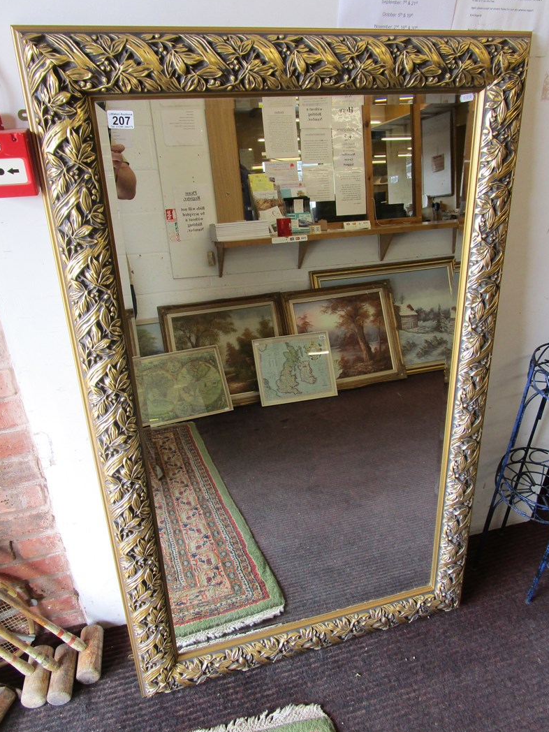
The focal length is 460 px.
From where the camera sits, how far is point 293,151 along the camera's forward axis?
0.92 metres

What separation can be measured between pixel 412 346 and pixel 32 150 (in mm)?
916

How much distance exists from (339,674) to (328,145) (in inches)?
50.0

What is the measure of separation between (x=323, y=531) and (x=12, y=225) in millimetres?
1057

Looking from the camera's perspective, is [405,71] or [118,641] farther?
[118,641]

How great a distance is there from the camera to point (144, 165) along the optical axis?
86 cm

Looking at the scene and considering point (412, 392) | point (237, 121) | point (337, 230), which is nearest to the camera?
point (237, 121)

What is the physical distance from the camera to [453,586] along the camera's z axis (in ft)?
4.30

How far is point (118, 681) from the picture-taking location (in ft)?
3.96

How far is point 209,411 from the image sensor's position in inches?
42.1

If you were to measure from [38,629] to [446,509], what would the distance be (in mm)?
1176

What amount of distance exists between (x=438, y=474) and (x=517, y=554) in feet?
1.86

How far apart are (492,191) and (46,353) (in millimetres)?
1014

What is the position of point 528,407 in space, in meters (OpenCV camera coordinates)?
(0.79, 0.13, 1.43)

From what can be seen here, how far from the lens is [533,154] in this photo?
113cm

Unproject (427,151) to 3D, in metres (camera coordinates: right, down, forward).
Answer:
(0.33, -0.47, 1.00)

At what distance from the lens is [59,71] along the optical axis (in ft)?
2.40

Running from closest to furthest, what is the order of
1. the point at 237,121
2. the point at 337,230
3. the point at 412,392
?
the point at 237,121 → the point at 337,230 → the point at 412,392

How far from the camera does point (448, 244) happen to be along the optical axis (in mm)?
1053

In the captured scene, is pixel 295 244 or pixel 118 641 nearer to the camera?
pixel 295 244

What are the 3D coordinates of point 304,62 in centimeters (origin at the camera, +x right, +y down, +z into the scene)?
(5, -54, 83)

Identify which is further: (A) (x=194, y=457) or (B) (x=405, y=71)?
(A) (x=194, y=457)

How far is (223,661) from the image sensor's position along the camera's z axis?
1.16 m
